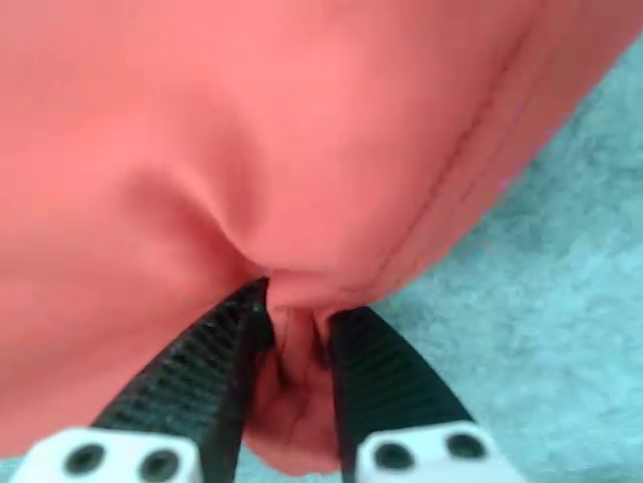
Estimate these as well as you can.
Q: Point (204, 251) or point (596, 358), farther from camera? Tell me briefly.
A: Given point (204, 251) and point (596, 358), the farther one from the lens is point (596, 358).
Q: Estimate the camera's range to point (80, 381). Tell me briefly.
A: Point (80, 381) lies at roughly 14.0 cm from the camera.
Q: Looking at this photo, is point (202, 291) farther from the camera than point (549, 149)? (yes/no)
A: yes
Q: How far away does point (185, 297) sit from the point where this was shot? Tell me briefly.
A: The camera sees point (185, 297) at a depth of 12.1 cm.
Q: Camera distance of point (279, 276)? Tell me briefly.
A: The camera sees point (279, 276) at a depth of 11.6 cm.
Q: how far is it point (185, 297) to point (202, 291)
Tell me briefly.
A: The vector from point (185, 297) to point (202, 291) has a length of 0.5 cm.
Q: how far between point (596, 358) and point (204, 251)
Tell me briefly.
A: As the crow flies, point (596, 358) to point (204, 251) is 12.9 cm.
